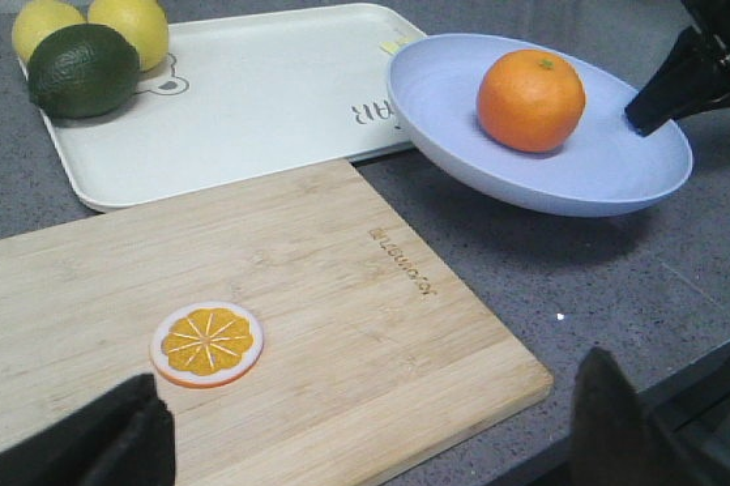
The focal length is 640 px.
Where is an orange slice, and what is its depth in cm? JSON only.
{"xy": [206, 345], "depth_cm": 33.6}
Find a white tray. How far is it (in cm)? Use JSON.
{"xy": [267, 92], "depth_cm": 56.8}
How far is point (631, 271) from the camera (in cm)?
43.7
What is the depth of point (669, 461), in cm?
8.3
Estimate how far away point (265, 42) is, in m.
0.639
